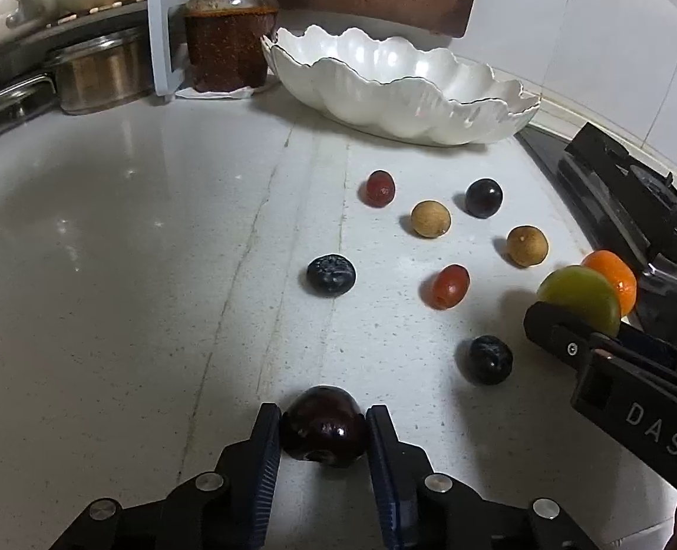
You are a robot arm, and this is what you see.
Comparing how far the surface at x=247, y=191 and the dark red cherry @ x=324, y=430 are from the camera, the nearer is the dark red cherry @ x=324, y=430.
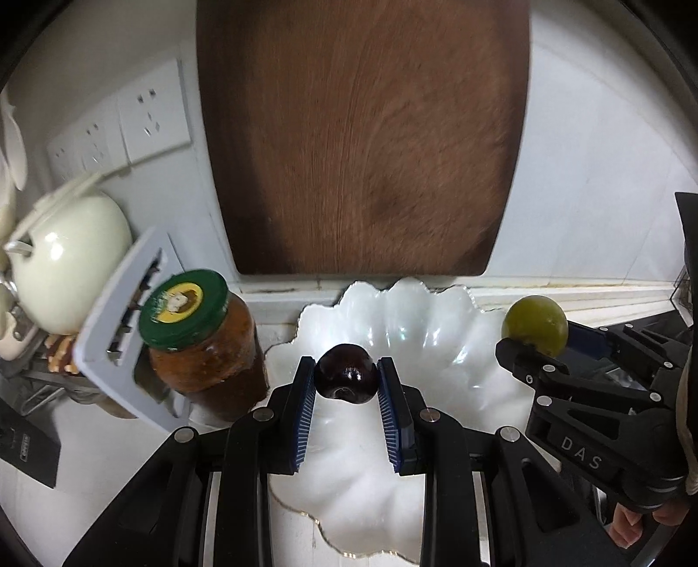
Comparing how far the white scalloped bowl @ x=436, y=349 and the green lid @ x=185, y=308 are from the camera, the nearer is the green lid.
